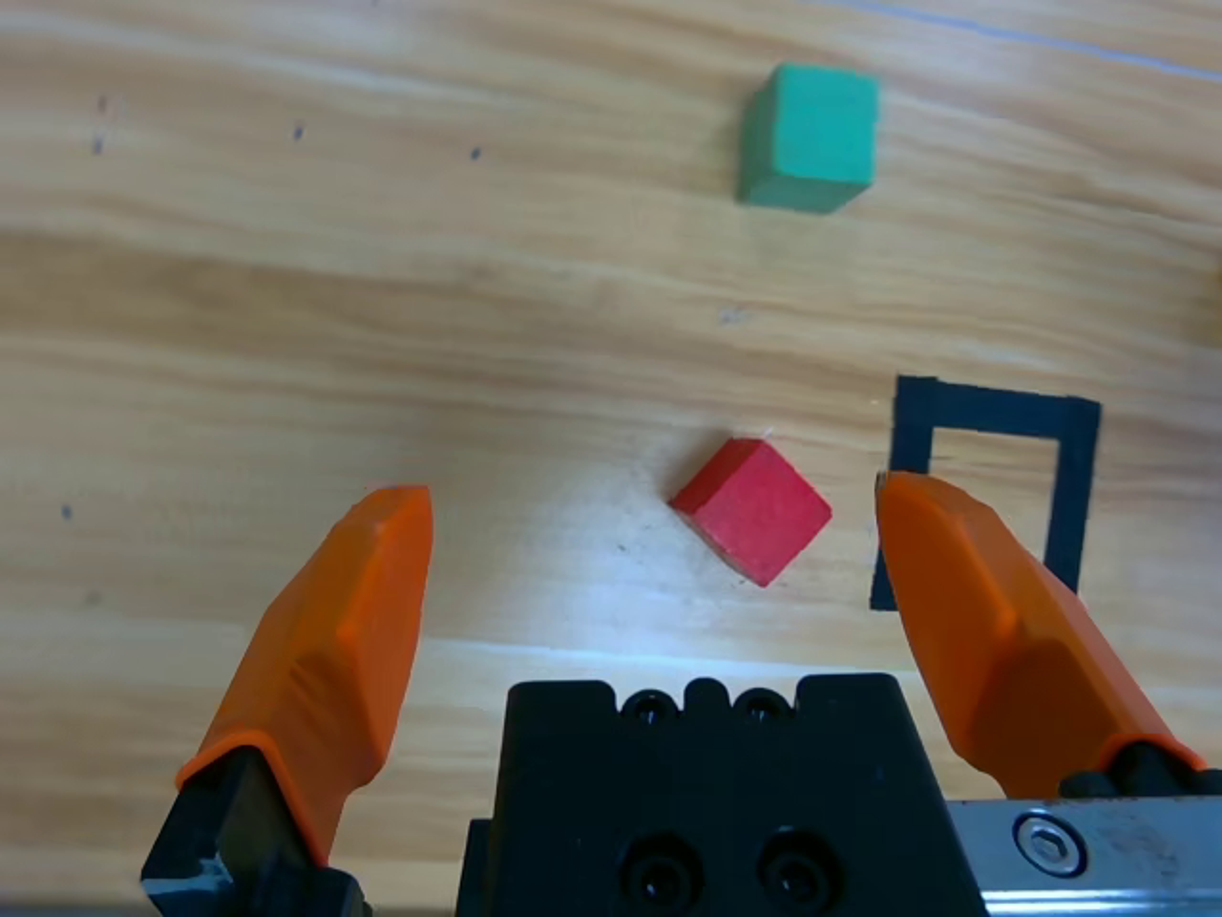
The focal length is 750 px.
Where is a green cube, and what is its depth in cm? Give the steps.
Location: (812, 134)
Endpoints: (801, 210), (815, 68)
Apparent size = sqrt((815 - 801)^2 + (210 - 68)^2) = 143 px
Actual size: about 5.3 cm
Depth = focal length * actual size / apparent size = 750 * 5.3 / 143 = 27.8 cm
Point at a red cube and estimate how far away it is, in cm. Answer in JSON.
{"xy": [749, 509], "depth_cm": 27.6}
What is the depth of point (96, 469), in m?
0.28
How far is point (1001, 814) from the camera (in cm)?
6.9
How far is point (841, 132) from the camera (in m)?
0.28
